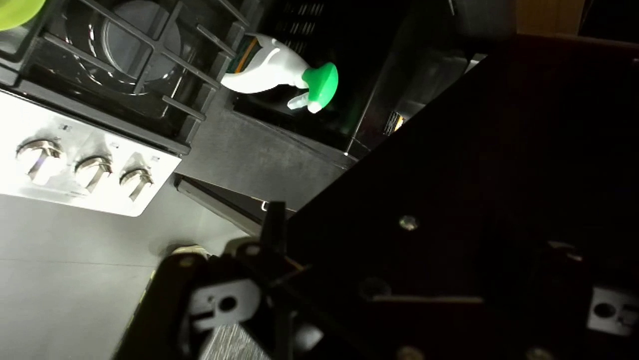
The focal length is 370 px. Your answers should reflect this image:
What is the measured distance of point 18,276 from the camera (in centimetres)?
145.5

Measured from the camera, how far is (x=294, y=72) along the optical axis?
0.610 m

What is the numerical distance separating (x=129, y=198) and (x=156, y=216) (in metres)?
1.340

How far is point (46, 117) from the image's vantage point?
1.552 feet

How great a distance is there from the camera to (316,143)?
698 mm

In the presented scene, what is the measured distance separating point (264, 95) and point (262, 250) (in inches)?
25.46

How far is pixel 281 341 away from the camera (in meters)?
0.097

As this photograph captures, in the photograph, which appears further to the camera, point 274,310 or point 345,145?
point 345,145

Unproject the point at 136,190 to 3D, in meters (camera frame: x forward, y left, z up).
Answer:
(0.611, 0.307, -0.018)

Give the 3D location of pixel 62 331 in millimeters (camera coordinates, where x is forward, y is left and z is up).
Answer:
(1685, 1184, -696)

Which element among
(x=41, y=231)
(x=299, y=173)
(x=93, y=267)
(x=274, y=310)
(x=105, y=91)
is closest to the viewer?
(x=274, y=310)

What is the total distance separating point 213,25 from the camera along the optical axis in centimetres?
61.1

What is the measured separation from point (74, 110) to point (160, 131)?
5.45 inches

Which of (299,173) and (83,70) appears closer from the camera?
(83,70)

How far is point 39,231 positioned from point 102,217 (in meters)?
0.234

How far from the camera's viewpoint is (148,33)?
535mm

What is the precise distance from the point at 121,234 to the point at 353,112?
1.527 meters

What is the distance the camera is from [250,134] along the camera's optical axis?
885mm

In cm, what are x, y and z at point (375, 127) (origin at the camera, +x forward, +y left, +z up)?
(68.0, -10.2, 9.8)

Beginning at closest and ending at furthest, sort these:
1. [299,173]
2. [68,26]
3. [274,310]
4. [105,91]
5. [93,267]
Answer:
[274,310] < [68,26] < [105,91] < [299,173] < [93,267]

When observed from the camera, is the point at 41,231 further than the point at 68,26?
Yes

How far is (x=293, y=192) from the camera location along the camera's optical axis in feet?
3.670

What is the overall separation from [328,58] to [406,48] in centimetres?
14.3
